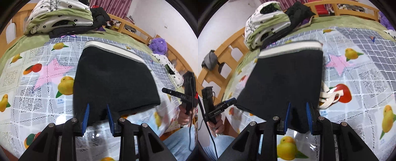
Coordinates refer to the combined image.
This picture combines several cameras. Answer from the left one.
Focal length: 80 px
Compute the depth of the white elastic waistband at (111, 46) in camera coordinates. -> Looks like 28 cm.
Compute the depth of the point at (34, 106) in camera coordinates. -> Looks like 13 cm.
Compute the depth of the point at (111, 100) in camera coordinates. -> Looks like 16 cm.
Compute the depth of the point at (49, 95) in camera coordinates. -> Looks like 16 cm.
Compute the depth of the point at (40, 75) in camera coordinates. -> Looks like 19 cm.
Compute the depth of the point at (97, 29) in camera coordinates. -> Looks like 59 cm.
